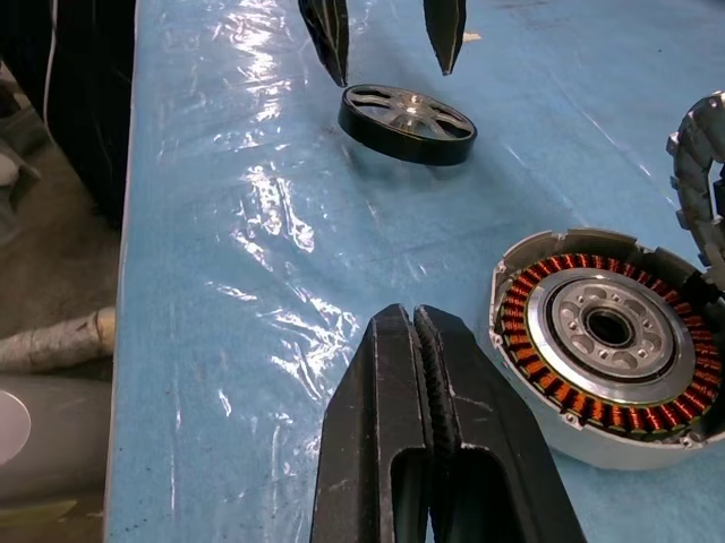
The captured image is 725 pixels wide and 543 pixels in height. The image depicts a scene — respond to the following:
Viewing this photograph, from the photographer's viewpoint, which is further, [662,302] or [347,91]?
[347,91]

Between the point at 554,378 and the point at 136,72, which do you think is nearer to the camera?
the point at 554,378

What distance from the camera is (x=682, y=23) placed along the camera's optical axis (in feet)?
1.364

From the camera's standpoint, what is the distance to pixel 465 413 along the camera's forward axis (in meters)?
0.064

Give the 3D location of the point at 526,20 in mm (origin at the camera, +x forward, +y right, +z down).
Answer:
(414, 158, -238)

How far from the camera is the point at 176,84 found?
331 millimetres

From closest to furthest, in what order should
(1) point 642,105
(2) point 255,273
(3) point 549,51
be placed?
1. (2) point 255,273
2. (1) point 642,105
3. (3) point 549,51

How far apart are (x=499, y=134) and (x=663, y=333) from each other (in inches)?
6.98

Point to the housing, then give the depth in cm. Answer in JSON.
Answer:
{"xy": [605, 339], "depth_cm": 16.3}

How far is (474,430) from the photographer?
0.062 meters

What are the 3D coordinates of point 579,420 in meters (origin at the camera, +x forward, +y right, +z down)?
(0.145, 0.072, 0.048)

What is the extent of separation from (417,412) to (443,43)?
23.1 centimetres

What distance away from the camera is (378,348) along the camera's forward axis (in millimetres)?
78

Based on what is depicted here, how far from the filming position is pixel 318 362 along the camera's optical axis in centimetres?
18.7

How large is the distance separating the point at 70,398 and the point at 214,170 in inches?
7.98

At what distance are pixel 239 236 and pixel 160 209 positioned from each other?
0.170 feet

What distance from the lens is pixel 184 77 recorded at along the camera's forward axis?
0.337m

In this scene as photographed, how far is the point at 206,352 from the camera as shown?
0.189m
